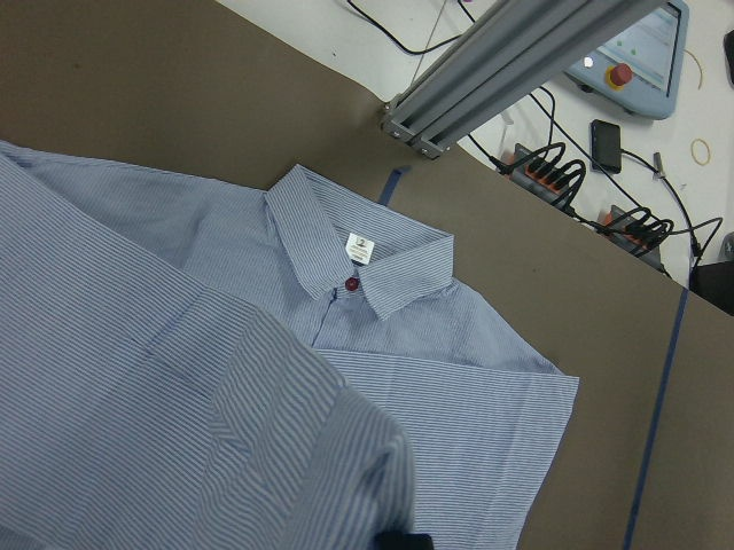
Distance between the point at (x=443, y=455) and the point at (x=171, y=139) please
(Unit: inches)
14.3 in
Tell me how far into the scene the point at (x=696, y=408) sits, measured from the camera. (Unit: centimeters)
63.5 cm
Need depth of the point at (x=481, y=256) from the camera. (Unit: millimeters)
543 mm
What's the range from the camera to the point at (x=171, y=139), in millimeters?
438 mm
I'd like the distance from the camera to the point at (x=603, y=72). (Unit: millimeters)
746 mm
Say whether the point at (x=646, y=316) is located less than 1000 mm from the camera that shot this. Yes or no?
yes
